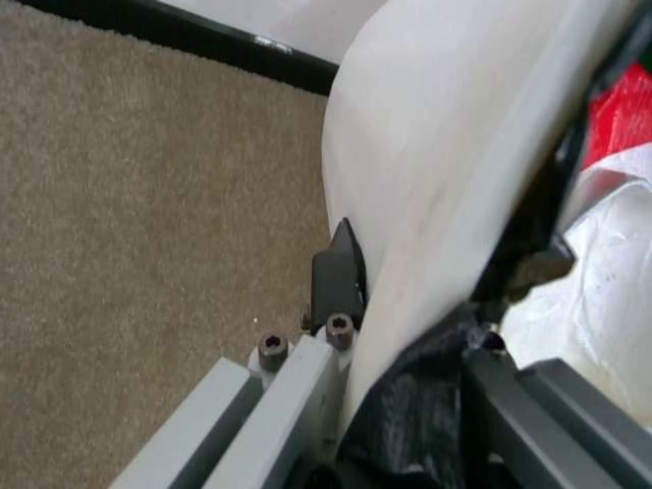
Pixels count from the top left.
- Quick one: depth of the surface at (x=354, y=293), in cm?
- 10.6 cm
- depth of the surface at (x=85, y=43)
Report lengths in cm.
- 40.2 cm
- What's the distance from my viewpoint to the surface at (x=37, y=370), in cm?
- 31.6 cm
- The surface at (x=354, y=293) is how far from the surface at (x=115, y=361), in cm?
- 34.2 cm
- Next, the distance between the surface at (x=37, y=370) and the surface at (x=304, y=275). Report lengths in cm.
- 29.8 cm
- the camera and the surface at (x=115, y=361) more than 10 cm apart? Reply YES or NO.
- YES
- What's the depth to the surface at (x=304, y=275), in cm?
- 47.2 cm
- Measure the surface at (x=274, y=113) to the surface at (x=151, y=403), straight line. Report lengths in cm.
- 33.6 cm
